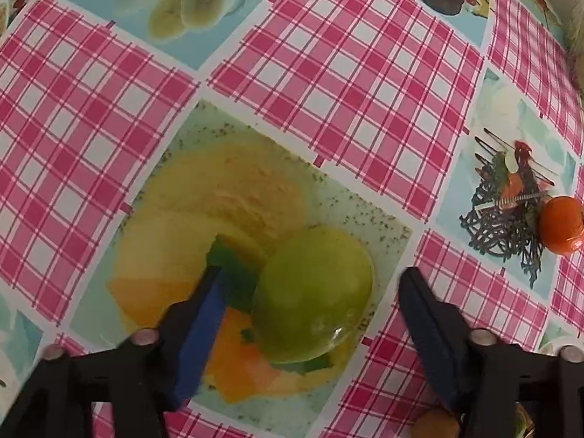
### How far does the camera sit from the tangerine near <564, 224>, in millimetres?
152mm

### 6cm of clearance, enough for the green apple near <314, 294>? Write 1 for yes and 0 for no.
1

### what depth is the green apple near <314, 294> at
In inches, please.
3.9in

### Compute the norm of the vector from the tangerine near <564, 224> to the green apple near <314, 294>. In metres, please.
0.158m

